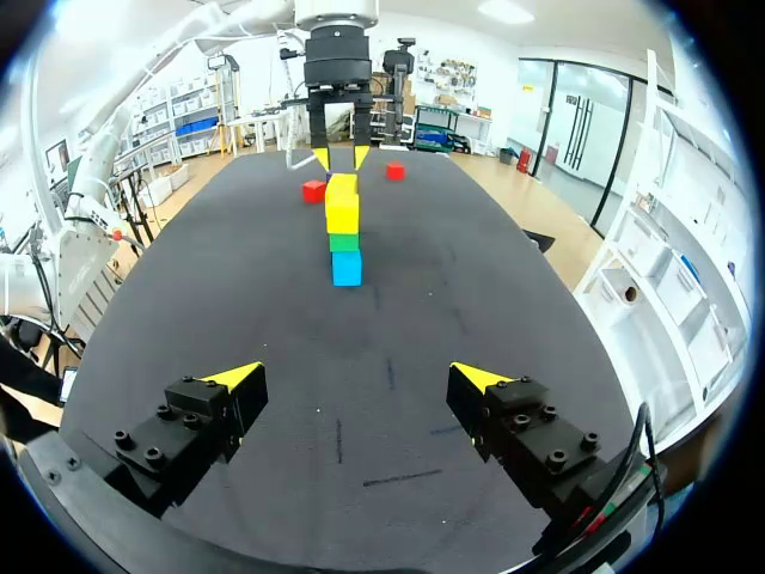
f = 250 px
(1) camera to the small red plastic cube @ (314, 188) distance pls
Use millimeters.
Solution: 406 millimeters.
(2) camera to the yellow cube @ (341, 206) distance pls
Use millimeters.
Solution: 229 millimeters.
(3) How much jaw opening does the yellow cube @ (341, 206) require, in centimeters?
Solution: 3.1 centimeters.
